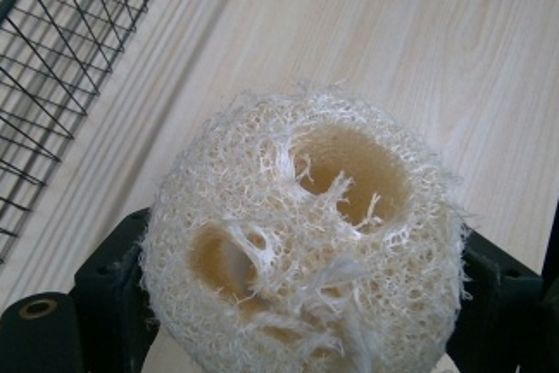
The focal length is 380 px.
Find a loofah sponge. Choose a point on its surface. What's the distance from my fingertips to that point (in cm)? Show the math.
Where the fingertips would meet: pixel (285, 232), depth ≈ 11.4 cm
Loofah sponge: pixel (302, 242), depth ≈ 6.5 cm
Forward = object depth − fingertip depth = 6.5 − 11.4 = -4.9 cm
Right of the fingertips ≈ -0.1 cm
Down from the fingertips ≈ -0.1 cm
Distance = √(forward² + right² + down²) = √((-4.9)² + (-0.1)² + (-0.1)²) = 4.9 cm
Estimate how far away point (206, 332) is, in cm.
6.5
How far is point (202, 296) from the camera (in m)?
0.065
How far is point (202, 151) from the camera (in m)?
0.070
